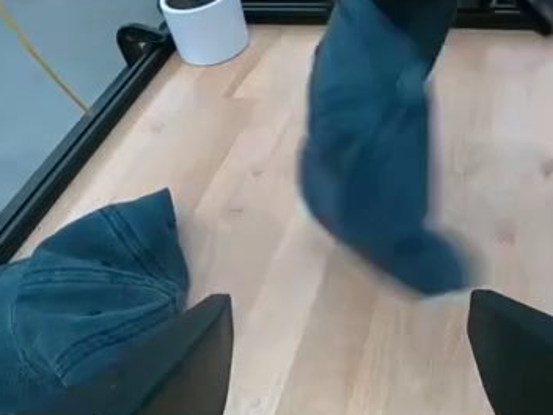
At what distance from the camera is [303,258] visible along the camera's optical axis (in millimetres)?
427

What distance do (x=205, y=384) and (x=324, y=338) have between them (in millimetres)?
300

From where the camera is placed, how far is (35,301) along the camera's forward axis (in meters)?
0.371

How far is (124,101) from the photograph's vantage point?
626 mm

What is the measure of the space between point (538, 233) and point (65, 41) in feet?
9.233

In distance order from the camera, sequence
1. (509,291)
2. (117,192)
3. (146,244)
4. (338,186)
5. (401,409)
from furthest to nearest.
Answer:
(117,192) > (146,244) > (509,291) > (401,409) > (338,186)

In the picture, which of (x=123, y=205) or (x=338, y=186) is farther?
(x=123, y=205)

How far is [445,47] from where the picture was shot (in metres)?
0.583

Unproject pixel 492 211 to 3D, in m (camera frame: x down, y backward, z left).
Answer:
(0.003, -0.420, -0.182)

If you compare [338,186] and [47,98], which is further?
[47,98]

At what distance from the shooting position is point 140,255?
40.4cm

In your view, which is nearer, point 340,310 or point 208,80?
point 340,310

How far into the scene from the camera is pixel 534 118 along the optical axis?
0.481 meters

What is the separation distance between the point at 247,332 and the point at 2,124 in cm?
230.0

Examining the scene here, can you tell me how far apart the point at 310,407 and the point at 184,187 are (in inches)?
10.12

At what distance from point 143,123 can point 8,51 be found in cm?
262.0

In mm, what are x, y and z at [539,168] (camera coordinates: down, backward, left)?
(-34, -439, -233)

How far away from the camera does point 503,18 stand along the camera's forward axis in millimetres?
579

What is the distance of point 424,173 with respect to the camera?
268mm

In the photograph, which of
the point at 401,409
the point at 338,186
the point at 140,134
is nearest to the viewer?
the point at 338,186

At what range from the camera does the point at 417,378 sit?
34.1 centimetres

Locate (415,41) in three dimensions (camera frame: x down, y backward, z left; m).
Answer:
(-0.086, -0.264, -0.073)

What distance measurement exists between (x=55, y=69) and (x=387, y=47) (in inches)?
103.08
